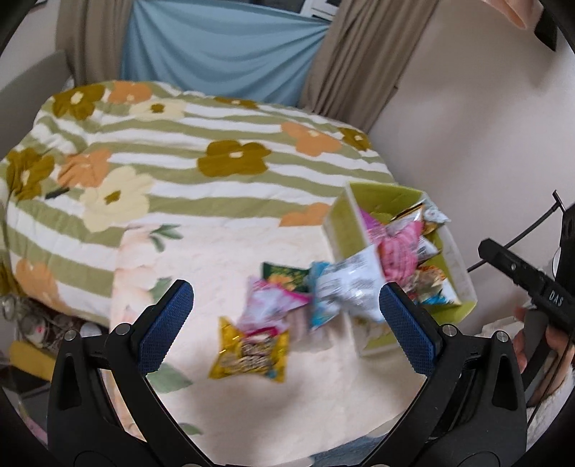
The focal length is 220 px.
Q: Along the viewing direction, how far away is the pale floral blanket @ (222, 258)?
Options: 10.2 inches | 32.4 inches | 22.0 inches | 15.0 inches
A: 15.0 inches
Q: Please give distance of the pale floral blanket @ (222, 258) from the yellow packet @ (251, 354).
Options: 13.6 inches | 7.2 inches | 3.9 inches | 25.6 inches
A: 7.2 inches
Q: Pick the farther one: the dark green packet @ (285, 274) or the pink-and-white packet @ (270, 305).
Options: the pink-and-white packet | the dark green packet
A: the dark green packet
Q: I'd like the distance from the camera to the white-and-blue packet @ (345, 287).
Options: 10.8 inches | 35.9 inches | 19.7 inches
A: 10.8 inches
Q: Which one is more in the foreground, the pink packet @ (397, 252) or the yellow packet @ (251, 354)?
Options: the pink packet | the yellow packet
A: the yellow packet
Q: Of the surface at (160, 158) and the green box @ (341, 229), which sits deeper in the scene?
Options: the surface at (160, 158) | the green box @ (341, 229)
A: the surface at (160, 158)
Q: From this vantage point, how far off is the surface at (342, 78)?
Options: 45.0 inches | 83.9 inches
A: 45.0 inches
Q: Estimate the camera's range to the surface at (146, 254).
Options: 2.4 inches | 13.1 inches | 4.2 inches | 7.4 inches
A: 13.1 inches
